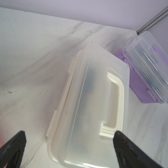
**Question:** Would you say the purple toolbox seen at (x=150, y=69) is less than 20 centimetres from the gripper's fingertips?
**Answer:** No.

